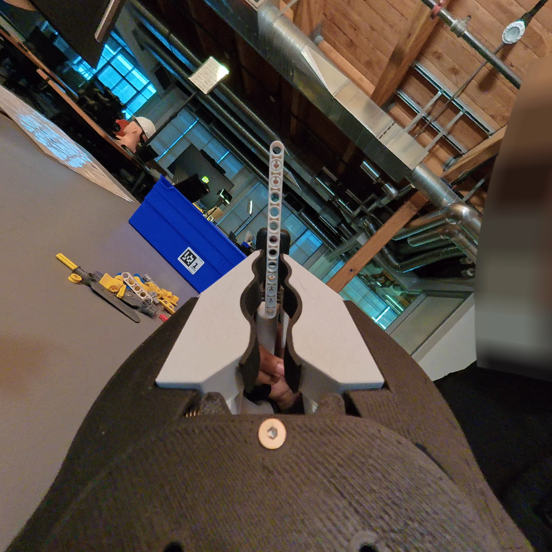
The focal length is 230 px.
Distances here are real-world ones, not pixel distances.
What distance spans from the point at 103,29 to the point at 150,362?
50.2 centimetres

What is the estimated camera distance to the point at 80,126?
1883mm

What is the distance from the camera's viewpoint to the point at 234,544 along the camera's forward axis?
0.037 metres

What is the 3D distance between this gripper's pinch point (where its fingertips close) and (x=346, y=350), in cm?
9.1

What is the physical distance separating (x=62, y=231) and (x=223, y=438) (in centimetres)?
27.2

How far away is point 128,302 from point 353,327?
0.670 ft

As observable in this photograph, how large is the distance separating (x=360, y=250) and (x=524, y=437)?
9.400 feet

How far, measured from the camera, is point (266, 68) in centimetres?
375.3

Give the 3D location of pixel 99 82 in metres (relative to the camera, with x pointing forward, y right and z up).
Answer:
(2.063, -1.568, 1.719)

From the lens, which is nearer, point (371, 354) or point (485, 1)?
point (371, 354)

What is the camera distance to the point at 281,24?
2.358 metres

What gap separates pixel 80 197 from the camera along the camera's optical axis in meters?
0.336

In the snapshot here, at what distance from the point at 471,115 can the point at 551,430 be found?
3225mm

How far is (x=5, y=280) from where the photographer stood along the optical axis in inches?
5.30

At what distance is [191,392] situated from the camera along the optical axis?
62mm

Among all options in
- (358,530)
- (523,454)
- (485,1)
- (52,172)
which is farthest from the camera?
(485,1)

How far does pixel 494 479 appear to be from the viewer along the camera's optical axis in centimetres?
20.2

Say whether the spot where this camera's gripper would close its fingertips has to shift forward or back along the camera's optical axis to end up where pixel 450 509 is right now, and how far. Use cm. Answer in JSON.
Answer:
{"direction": "back", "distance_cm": 11.2}

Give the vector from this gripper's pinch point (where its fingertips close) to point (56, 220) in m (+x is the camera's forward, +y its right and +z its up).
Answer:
(0.077, -0.218, 0.040)

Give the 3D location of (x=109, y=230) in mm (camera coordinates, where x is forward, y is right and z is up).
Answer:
(320, -229, 63)

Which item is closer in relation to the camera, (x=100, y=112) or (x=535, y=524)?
(x=535, y=524)

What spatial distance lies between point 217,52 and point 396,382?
237.89 inches

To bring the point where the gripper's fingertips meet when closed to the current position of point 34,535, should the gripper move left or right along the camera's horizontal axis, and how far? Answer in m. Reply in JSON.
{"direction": "left", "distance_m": 0.042}

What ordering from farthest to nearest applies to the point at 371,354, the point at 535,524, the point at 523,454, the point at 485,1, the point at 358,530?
the point at 485,1
the point at 523,454
the point at 535,524
the point at 371,354
the point at 358,530

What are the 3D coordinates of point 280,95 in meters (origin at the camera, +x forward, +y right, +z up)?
(3.990, 0.077, 3.108)

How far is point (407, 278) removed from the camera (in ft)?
13.826

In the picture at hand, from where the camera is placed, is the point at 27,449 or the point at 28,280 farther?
the point at 28,280
